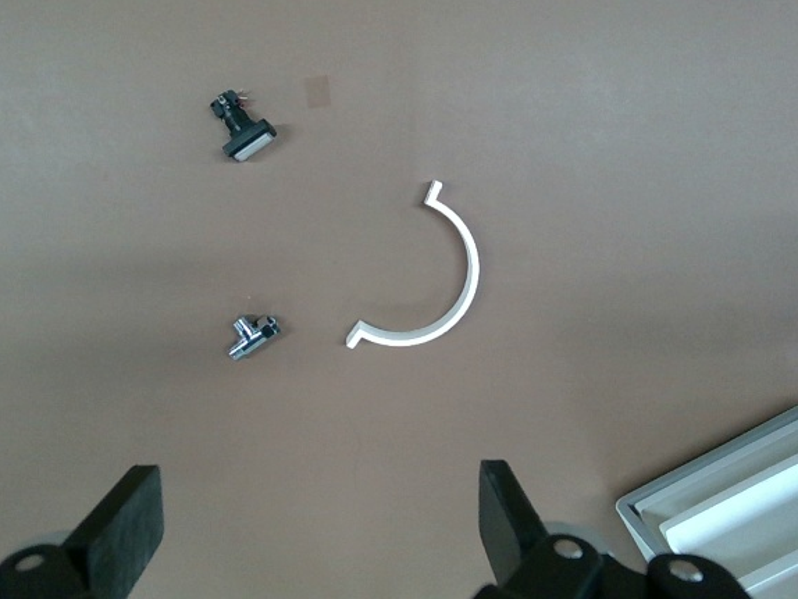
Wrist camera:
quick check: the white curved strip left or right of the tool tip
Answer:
Confirmed: right.
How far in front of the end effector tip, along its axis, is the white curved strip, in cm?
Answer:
Approximately 40.4 centimeters.
